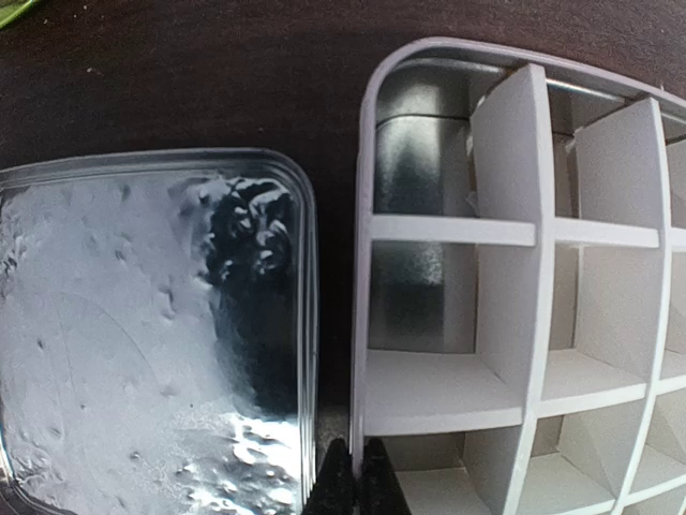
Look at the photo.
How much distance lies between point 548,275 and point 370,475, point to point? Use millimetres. 63 millimetres
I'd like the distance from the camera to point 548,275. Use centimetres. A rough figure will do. 8 centimetres
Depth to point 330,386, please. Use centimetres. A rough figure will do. 13 centimetres
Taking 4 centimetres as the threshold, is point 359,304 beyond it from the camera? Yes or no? yes
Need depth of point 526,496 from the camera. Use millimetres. 97 millimetres
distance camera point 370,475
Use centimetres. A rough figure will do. 7 centimetres
